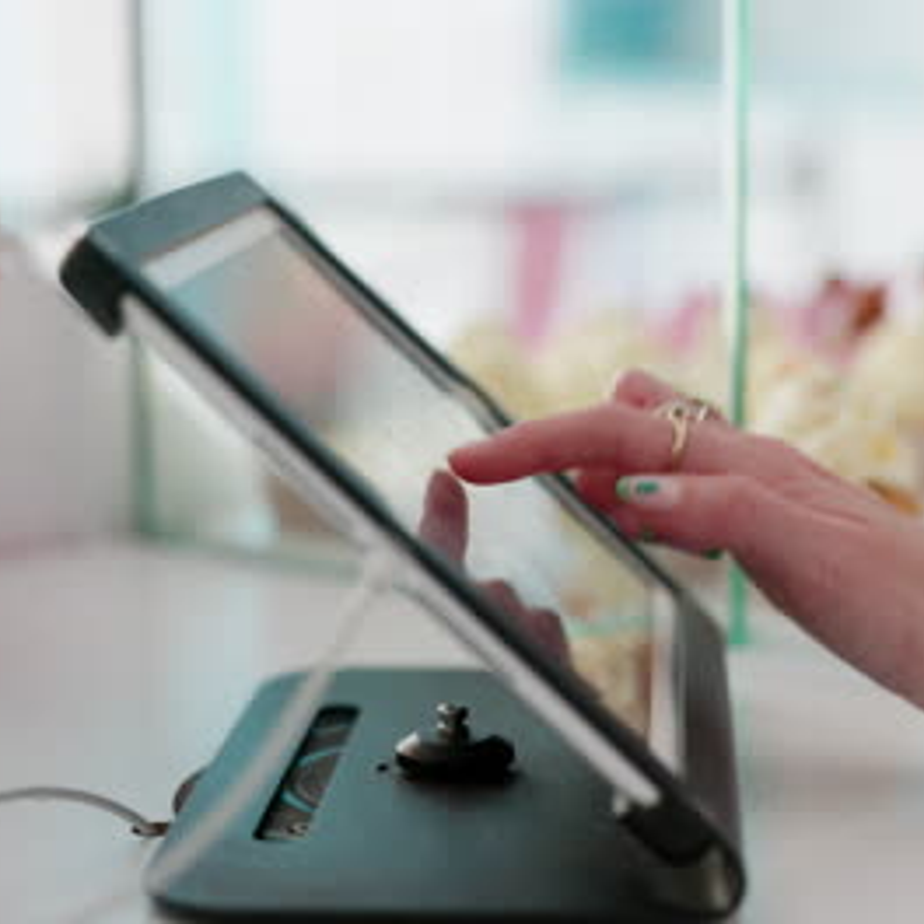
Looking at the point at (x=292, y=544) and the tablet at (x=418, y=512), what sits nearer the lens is the tablet at (x=418, y=512).
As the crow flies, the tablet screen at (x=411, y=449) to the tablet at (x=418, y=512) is 102 millimeters.
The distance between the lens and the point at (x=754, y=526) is 833 millimeters.
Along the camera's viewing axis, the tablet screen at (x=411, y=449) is 891 millimeters out.
